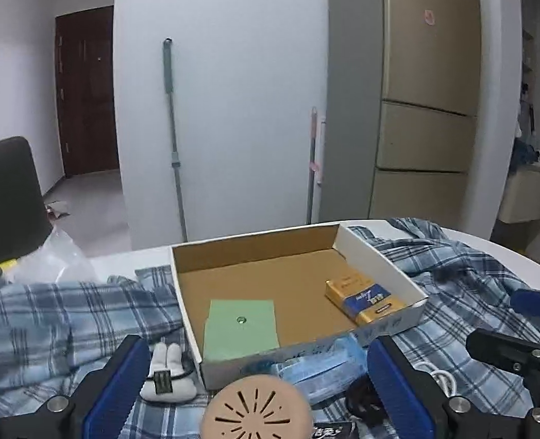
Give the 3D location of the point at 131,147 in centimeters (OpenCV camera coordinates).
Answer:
(-59.1, -32.3, 125.4)

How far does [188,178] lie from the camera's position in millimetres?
1382

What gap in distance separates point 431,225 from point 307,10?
1209mm

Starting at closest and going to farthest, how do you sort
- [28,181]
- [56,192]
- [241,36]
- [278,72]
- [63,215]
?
[28,181] → [241,36] → [278,72] → [63,215] → [56,192]

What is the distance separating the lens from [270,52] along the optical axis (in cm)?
127.3

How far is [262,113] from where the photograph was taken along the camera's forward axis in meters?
1.37

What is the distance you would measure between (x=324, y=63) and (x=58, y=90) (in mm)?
3409

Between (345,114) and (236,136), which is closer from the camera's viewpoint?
(345,114)

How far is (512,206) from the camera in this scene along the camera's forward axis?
1513mm

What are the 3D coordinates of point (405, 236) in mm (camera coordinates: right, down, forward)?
(250, 26, 546)

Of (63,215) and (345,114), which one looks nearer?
(345,114)

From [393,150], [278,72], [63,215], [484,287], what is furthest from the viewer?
[63,215]

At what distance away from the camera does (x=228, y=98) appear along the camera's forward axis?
1.30 m

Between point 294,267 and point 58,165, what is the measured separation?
13.015 feet

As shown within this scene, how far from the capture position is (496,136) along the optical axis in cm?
127.0

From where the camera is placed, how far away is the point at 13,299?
0.718 ft

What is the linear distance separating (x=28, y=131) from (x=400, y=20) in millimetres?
3207

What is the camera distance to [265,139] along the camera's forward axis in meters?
1.42

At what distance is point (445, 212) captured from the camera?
1.26 meters

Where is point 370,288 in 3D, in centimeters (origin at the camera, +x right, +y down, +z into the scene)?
(11.5, 7.7, 34.2)

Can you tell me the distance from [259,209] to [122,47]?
3.255 ft

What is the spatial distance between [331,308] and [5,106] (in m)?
3.01

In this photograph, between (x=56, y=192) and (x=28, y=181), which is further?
(x=56, y=192)
